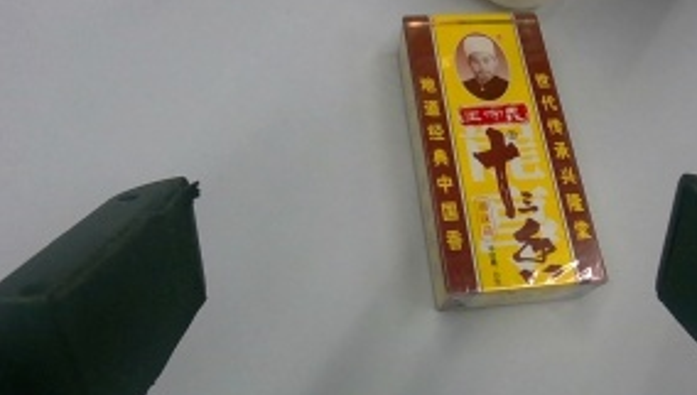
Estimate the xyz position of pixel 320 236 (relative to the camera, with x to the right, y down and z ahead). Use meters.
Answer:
(-0.010, 0.015, 0.207)

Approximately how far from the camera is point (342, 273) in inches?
7.92

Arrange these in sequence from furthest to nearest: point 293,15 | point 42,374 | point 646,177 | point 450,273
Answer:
point 293,15 → point 646,177 → point 450,273 → point 42,374

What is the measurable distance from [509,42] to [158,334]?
0.19 m

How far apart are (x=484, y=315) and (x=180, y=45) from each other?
0.567 ft

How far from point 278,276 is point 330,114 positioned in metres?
0.07

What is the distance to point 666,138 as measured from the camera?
231 mm

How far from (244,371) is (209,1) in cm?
16.7

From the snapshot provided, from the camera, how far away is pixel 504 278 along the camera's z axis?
0.583 ft

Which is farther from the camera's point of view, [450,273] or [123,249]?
[450,273]

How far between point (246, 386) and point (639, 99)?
0.694ft

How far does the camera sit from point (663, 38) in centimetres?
25.6

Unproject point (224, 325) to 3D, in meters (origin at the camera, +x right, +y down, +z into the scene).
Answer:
(-0.044, 0.046, 0.192)

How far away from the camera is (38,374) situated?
65 mm

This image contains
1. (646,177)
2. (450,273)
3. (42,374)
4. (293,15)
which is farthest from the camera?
(293,15)

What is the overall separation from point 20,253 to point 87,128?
55mm

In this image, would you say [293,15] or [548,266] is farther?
[293,15]

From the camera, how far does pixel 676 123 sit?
23.5 cm

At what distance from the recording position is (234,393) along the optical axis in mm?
182

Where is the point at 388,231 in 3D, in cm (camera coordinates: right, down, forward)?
(1.6, 1.4, 20.9)

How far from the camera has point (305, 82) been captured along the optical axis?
0.24m

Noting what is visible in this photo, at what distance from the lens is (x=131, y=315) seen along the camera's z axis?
2.93 inches

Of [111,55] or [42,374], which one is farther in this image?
[111,55]
